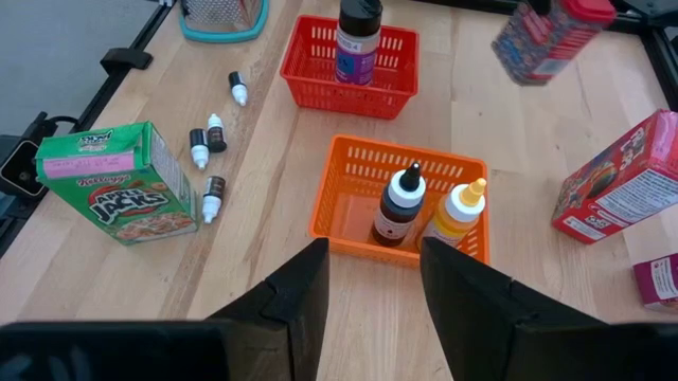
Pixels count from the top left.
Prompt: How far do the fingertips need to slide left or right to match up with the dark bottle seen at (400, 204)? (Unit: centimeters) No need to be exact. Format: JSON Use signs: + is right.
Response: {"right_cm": 4}

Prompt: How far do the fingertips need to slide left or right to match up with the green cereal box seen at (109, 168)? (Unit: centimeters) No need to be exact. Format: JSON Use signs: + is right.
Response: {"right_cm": -17}

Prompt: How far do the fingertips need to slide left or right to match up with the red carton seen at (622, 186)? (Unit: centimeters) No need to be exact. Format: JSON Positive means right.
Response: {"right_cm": 22}

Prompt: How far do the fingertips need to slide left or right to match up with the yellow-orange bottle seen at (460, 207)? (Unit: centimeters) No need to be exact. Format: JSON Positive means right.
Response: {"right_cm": 8}

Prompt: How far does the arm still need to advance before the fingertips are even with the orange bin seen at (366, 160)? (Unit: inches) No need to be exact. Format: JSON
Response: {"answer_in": 10}

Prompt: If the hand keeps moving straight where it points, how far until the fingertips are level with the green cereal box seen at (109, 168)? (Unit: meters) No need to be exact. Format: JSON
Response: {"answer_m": 0.13}

